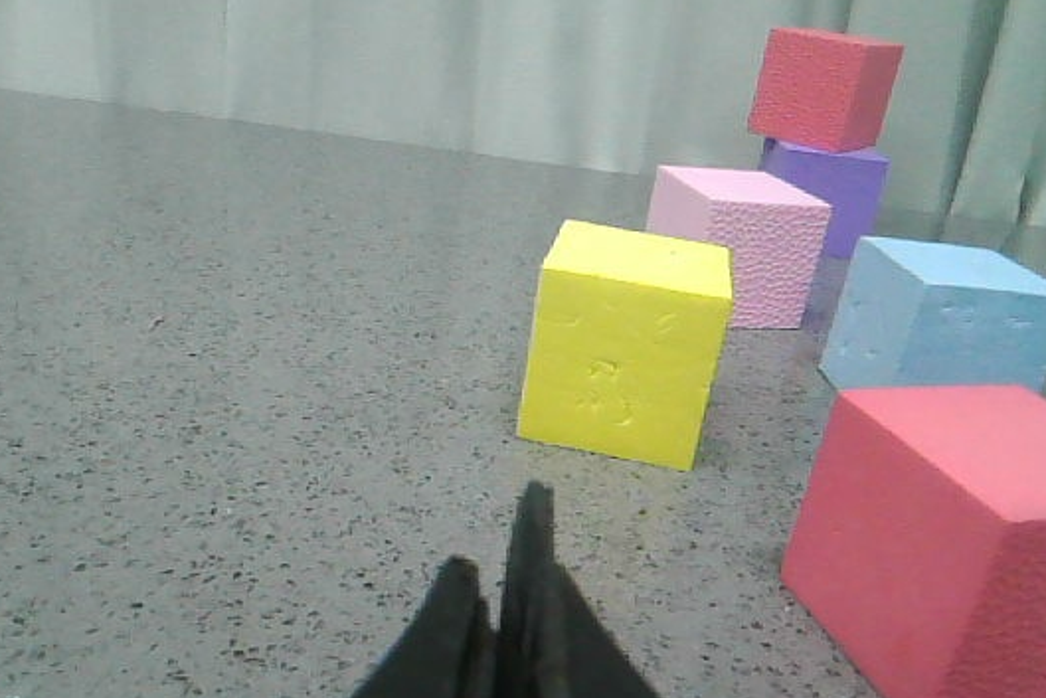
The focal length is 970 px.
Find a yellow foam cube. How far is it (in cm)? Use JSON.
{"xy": [633, 307], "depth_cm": 30.0}
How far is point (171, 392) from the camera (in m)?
0.326
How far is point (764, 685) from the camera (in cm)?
23.1
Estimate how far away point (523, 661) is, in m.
0.105
